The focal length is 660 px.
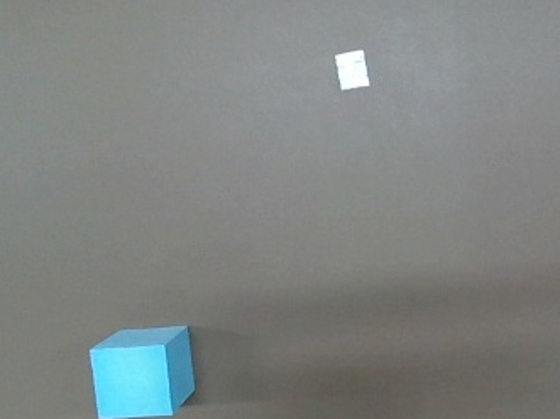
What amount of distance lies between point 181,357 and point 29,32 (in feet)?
0.991

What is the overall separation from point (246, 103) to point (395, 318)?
0.223 metres

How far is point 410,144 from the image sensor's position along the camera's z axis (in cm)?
54.0

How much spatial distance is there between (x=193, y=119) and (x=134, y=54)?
0.072 metres

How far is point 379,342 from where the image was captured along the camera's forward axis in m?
0.565

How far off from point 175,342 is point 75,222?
0.140 m

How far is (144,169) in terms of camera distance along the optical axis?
58.3cm

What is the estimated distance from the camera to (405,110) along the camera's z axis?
0.537m

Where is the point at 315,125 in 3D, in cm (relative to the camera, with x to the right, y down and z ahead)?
(3.1, -7.0, 55.2)

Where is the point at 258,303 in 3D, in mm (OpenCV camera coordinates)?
(-18, 82, 580)

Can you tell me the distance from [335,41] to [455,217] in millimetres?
177

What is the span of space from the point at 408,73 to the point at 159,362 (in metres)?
0.308

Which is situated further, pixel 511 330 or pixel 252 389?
pixel 252 389

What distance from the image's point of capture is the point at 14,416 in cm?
63.2

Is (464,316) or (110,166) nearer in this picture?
(464,316)

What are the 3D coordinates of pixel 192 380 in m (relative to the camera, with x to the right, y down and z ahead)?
(-0.076, 0.152, 0.592)

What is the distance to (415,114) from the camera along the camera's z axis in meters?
0.536

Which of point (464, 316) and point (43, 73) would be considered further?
point (43, 73)

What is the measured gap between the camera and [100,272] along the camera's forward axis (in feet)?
1.975

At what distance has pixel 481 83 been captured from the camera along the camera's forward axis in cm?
52.4

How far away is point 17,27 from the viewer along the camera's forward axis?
0.587 m
